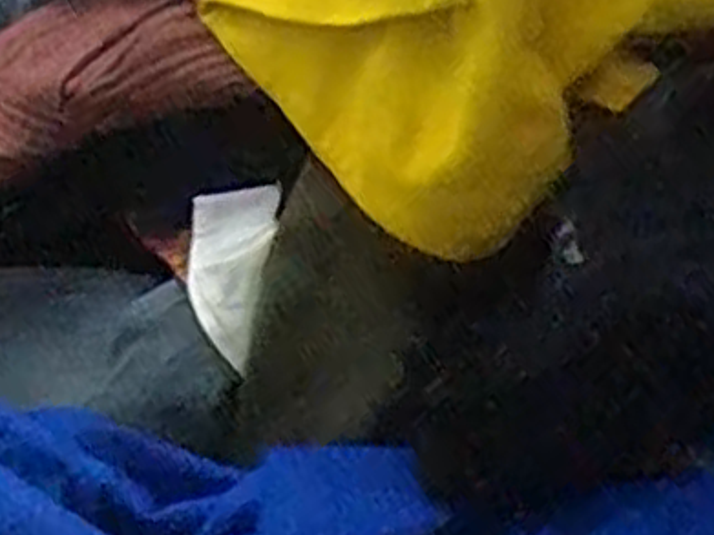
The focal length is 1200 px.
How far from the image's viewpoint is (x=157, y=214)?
623mm

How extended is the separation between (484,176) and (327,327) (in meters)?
0.107

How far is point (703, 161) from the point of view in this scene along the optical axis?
45.8 cm

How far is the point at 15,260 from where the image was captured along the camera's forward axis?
2.159ft

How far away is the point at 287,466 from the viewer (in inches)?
20.95

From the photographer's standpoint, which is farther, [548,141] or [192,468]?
[192,468]

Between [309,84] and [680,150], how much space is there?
0.164 metres

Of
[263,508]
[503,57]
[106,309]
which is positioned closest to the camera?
[503,57]

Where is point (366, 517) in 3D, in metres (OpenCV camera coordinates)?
(0.004, 0.104, 0.509)

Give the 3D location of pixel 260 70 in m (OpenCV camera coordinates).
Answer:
(-0.045, -0.092, 0.556)

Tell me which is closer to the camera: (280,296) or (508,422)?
(508,422)

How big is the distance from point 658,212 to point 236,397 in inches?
8.15

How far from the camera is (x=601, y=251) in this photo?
18.96 inches

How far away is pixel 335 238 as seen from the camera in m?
0.545

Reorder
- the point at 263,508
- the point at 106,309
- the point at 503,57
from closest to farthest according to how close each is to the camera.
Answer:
the point at 503,57 < the point at 263,508 < the point at 106,309

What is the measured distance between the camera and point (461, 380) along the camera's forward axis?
51.5 centimetres

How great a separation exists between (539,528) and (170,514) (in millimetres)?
161

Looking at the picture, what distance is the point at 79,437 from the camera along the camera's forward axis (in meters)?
0.571

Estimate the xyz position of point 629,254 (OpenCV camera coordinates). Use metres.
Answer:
(0.107, -0.005, 0.476)

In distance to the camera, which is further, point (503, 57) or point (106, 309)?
point (106, 309)

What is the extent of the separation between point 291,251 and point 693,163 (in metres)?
0.190

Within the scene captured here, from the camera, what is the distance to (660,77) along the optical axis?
0.466 meters

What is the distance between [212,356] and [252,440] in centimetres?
4.4
